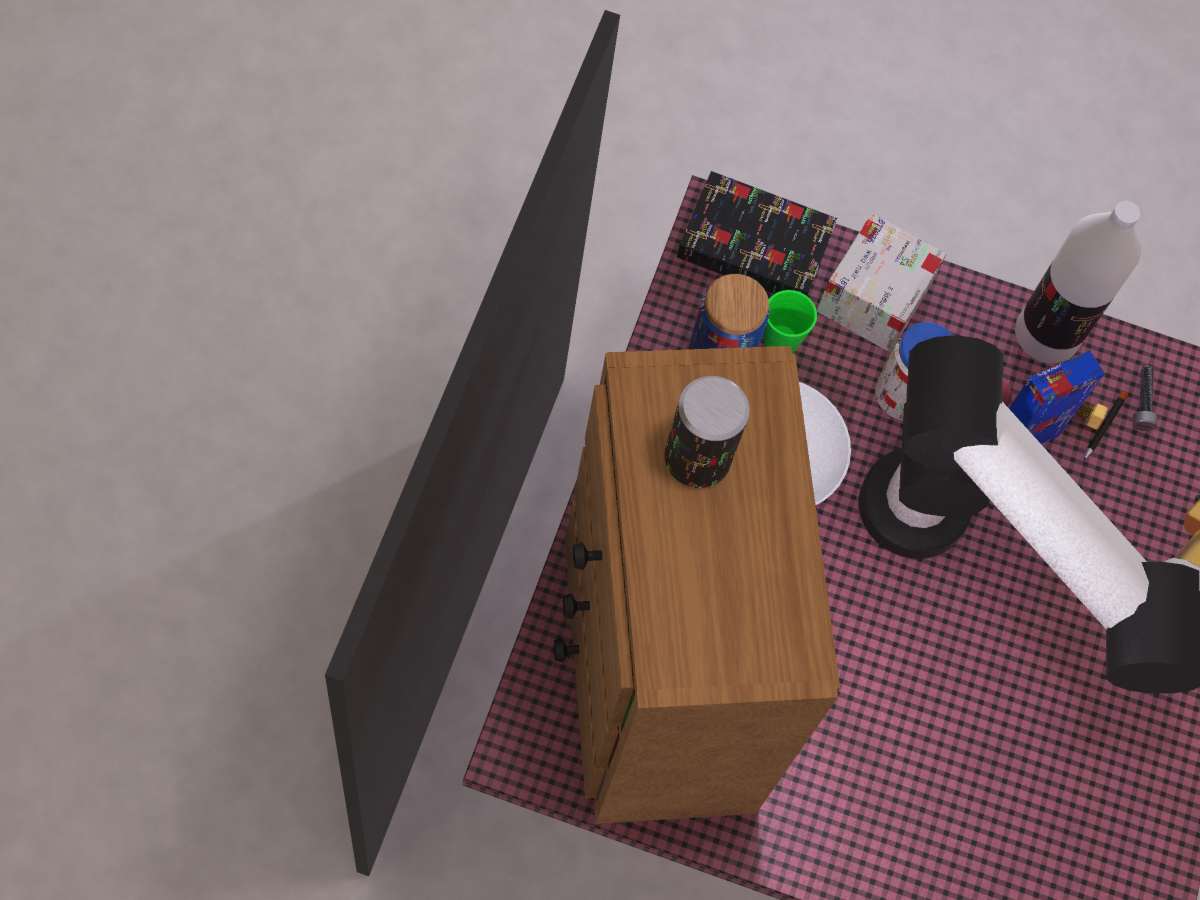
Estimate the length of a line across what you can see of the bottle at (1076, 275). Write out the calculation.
Actual size ≈ 8.5 cm
Endpoints: (1053, 260), (1111, 299)
Size in pixels = √((1111 - 1053)² + (299 - 260)²) = 70 px
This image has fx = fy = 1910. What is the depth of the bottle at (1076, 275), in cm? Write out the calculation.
Depth = focal length · actual size / size in pixels = 1910 · 8.5 / 70 = 231.9 cm
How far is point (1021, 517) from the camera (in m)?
2.077
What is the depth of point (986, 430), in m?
2.056
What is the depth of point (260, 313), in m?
3.263
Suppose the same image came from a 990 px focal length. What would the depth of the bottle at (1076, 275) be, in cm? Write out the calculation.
Depth = focal length · actual size / size in pixels = 990 · 8.5 / 70 = 120.2 cm
